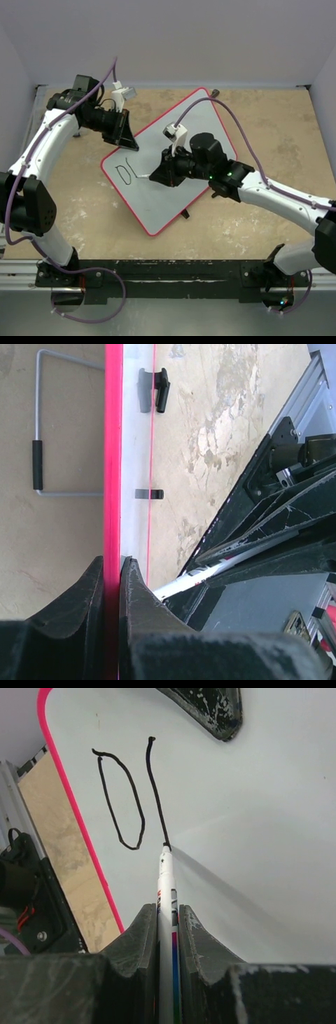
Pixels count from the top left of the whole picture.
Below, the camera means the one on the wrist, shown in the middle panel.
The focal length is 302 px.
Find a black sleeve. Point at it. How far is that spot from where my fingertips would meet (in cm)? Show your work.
Where the fingertips would meet: at (115, 564), depth ≈ 14.8 cm
Black sleeve: at (38, 463), depth ≈ 32.3 cm
Forward = object depth - fingertip depth = 32.3 - 14.8 = 17.5 cm
Right of the fingertips ≈ -9.3 cm
Down from the fingertips ≈ -7.9 cm
Total distance = √(forward² + right² + down²) = √(17.5² + (-9.3)² + (-7.9)²) = 21.3 cm
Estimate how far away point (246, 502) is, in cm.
57.6
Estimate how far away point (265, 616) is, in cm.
66.9
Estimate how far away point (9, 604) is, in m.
0.326
